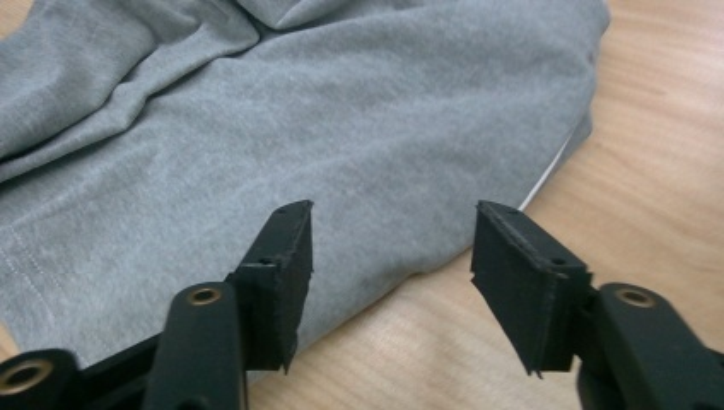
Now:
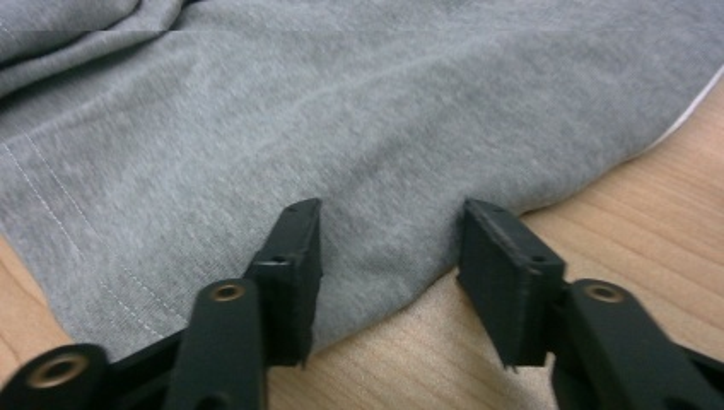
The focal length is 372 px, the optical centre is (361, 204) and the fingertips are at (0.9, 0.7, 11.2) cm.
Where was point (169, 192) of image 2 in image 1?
[129, 270]
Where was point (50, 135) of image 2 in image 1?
[30, 225]
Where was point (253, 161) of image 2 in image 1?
[197, 243]
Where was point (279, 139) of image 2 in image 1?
[220, 223]
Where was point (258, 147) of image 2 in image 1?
[203, 231]
